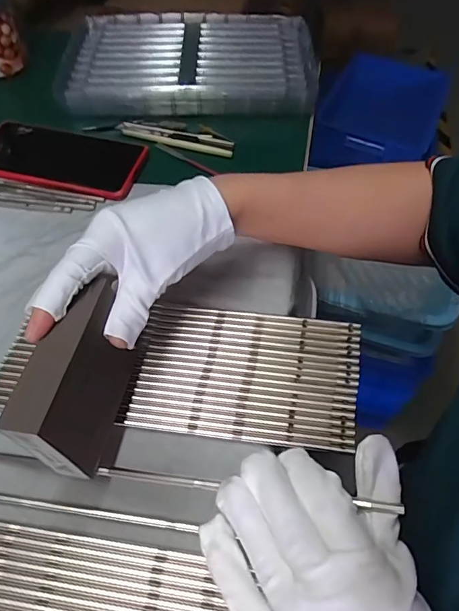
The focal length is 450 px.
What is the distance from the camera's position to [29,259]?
14.77 inches

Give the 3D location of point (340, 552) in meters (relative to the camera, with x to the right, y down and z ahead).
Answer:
(0.050, 0.111, 0.201)

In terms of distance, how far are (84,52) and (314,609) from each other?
1.851 feet

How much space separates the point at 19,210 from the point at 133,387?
8.50 inches

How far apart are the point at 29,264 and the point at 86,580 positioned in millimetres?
239

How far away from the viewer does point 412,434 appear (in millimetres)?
999

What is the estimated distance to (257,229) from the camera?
323mm

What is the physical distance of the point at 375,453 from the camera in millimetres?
229

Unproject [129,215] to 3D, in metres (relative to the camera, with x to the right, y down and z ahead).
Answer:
(-0.060, -0.054, 0.270)

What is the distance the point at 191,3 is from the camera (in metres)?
0.968

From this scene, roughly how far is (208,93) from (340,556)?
16.95 inches

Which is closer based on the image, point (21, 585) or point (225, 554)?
point (225, 554)

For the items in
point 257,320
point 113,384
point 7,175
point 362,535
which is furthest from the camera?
point 7,175

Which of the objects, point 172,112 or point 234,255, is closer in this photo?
point 234,255

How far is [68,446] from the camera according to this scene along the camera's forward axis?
0.288m

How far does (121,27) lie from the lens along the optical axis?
537 millimetres

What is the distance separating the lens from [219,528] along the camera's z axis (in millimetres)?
235

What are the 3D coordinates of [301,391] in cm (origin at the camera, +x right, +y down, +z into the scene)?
(5.1, 6.1, 31.5)

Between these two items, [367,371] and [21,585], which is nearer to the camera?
[21,585]

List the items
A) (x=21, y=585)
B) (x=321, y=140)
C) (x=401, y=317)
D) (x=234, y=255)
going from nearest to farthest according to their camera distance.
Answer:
(x=21, y=585) < (x=234, y=255) < (x=401, y=317) < (x=321, y=140)

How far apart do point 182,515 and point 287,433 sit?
84 millimetres

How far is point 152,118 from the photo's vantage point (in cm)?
48.6

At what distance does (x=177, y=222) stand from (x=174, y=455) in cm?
15.2
